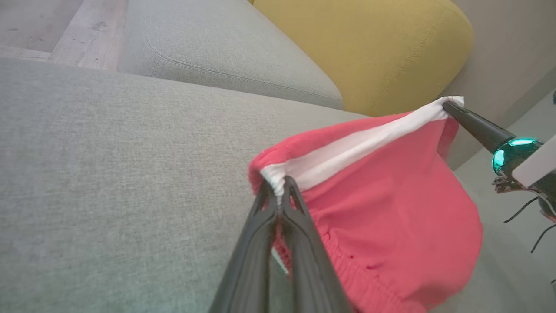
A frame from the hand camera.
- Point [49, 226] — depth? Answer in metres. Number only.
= 0.10
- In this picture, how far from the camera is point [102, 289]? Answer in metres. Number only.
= 0.09
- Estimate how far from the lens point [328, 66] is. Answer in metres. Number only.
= 0.77
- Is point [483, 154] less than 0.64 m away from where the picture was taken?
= Nope
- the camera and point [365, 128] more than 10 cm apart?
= Yep
